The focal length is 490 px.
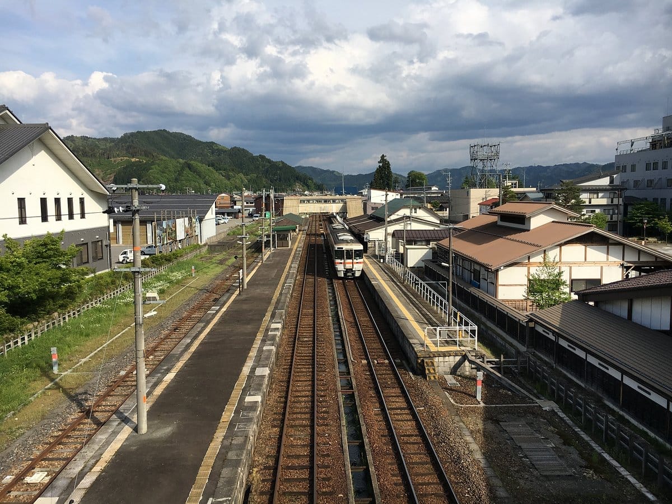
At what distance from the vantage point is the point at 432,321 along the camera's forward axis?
63.9 ft

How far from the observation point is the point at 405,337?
17.3m

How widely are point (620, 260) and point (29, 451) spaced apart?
74.9 ft

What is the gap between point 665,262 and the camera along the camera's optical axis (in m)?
21.5

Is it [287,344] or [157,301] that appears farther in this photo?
[157,301]

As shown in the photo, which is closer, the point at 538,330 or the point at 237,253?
the point at 538,330

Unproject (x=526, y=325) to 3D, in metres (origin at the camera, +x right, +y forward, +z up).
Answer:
(6.70, 17.36, -2.57)

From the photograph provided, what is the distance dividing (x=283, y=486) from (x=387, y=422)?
365cm

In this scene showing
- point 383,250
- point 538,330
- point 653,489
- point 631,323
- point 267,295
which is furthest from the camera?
point 383,250

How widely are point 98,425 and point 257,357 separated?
16.5ft

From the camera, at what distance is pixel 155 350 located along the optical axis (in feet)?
52.2

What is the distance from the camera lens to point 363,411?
12.6 m

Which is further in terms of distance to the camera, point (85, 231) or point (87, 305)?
point (85, 231)

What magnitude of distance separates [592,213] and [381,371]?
45.4 metres

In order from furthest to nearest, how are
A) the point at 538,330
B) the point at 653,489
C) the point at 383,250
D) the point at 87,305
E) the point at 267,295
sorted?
the point at 383,250, the point at 267,295, the point at 87,305, the point at 538,330, the point at 653,489

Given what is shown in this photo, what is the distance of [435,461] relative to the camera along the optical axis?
9.89m

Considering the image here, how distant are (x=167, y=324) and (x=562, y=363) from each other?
559 inches

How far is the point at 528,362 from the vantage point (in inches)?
603

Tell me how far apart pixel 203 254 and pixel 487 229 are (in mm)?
23668

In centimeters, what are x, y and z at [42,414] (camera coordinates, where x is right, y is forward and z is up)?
(-656, 1100, -363)

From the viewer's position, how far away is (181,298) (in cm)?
2409

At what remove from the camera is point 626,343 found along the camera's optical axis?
1241cm

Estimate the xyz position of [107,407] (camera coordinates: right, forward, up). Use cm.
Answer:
(-532, 1148, -362)
